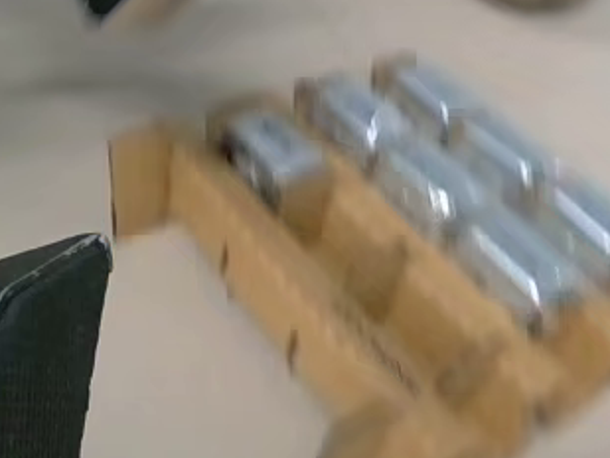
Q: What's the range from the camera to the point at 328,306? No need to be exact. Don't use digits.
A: Twenty-six centimetres.
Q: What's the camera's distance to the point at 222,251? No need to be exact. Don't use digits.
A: Thirty centimetres.
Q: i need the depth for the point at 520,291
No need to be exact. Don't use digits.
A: Twenty-seven centimetres.
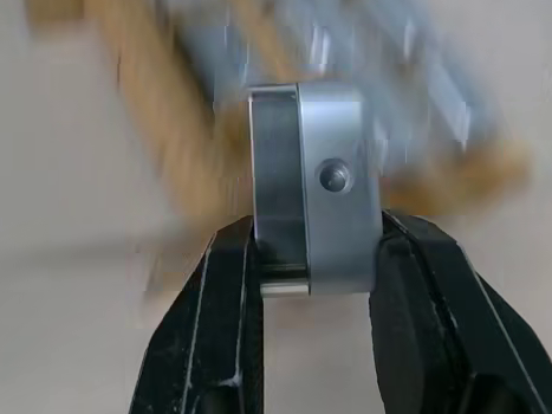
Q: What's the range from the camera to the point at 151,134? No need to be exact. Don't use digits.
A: Seventeen centimetres.
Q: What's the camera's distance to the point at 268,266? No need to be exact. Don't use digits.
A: Nine centimetres.
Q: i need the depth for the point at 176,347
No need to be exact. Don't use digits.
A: Six centimetres.
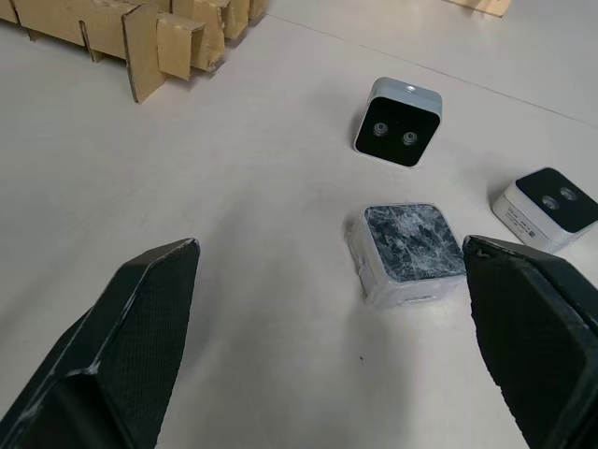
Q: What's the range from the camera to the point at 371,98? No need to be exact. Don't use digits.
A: Twenty centimetres.
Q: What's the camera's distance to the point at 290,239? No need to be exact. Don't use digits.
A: Eighteen centimetres.
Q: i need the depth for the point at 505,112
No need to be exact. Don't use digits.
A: Twenty-eight centimetres.
